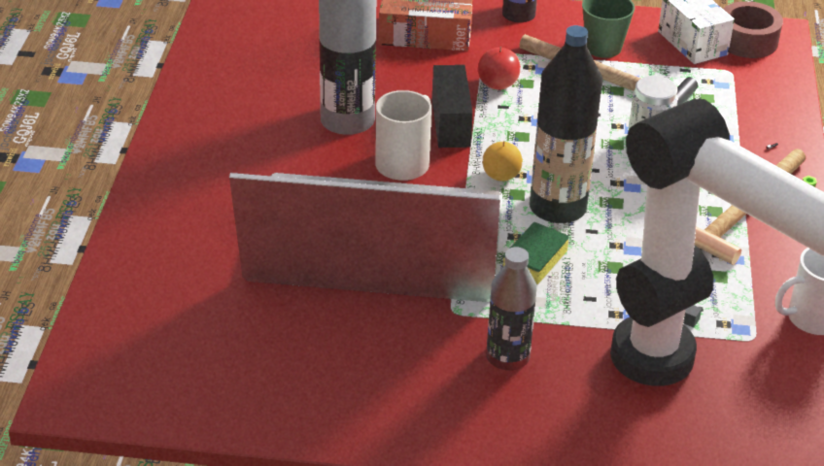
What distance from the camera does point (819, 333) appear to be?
220.4 centimetres

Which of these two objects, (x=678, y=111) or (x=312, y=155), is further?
(x=312, y=155)

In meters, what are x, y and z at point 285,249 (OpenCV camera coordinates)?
(-0.175, 0.022, 2.190)

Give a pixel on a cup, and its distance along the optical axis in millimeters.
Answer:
(606, 25), 2669 millimeters

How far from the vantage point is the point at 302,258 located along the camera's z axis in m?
2.204

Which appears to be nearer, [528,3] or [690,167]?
[690,167]

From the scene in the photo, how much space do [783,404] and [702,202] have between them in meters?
0.426

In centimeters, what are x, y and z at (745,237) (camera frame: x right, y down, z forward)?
(49.6, 0.7, 236.3)

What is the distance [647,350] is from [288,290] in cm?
51.2

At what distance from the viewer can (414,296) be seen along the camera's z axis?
224.6cm

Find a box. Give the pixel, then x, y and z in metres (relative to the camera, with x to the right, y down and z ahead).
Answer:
[426,23], at (0.024, -0.355, 2.700)

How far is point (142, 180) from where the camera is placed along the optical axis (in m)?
2.433

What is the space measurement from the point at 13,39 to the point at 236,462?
2.669 metres

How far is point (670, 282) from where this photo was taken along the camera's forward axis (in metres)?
2.025

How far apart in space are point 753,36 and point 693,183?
849mm

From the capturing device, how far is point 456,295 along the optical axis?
223.3cm

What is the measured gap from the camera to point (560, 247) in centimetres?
229.0

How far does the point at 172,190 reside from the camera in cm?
241.5

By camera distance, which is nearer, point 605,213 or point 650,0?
point 605,213
